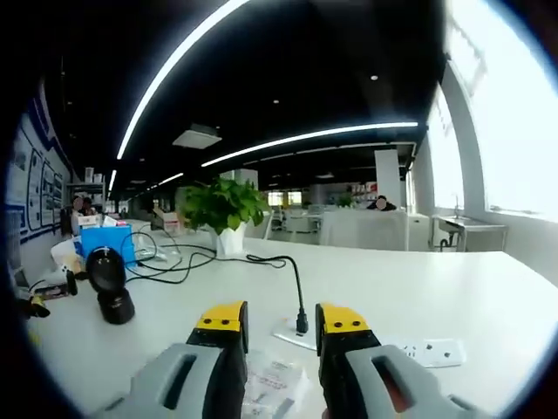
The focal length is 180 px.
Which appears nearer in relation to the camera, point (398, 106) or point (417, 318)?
point (417, 318)

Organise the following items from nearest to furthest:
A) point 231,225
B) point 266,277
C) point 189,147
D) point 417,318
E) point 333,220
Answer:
1. point 417,318
2. point 266,277
3. point 231,225
4. point 333,220
5. point 189,147

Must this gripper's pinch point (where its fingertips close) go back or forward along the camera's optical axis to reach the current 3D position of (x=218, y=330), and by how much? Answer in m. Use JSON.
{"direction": "back", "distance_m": 0.058}

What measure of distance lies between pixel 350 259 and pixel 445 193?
2955 millimetres

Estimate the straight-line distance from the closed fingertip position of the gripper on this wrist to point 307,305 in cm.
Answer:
24.4

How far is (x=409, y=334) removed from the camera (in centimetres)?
19.5

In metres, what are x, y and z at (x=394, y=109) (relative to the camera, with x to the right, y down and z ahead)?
(1.949, -1.974, 2.631)

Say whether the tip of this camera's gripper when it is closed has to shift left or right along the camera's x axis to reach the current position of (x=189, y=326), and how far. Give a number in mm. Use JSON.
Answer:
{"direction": "left", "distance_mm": 182}

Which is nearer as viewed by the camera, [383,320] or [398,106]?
[383,320]

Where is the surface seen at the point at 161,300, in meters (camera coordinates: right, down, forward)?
(-0.282, 0.187, 0.301)

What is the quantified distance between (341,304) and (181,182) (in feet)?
19.099

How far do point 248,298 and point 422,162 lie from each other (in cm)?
502.5

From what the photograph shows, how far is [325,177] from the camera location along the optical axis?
16.783 ft

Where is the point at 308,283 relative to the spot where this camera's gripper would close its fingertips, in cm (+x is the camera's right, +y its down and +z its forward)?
(3.5, 11.7, 31.8)

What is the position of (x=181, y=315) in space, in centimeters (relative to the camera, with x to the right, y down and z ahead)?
(-20.3, 18.8, 26.6)

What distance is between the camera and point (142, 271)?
1.413ft

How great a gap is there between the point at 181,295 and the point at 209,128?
155.43 inches

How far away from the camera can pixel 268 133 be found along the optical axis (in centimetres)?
390.5

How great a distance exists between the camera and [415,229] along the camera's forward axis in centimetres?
220.0

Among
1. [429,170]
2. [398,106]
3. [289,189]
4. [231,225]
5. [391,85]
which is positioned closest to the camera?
[231,225]

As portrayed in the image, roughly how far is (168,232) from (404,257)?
1345 millimetres

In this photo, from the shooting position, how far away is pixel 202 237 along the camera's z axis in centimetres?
103.3

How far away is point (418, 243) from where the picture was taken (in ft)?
7.031

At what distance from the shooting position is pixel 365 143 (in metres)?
4.131

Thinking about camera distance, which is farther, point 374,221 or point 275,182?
point 275,182

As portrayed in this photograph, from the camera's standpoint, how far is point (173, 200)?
485.5 centimetres

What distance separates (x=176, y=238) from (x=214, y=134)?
328.7 cm
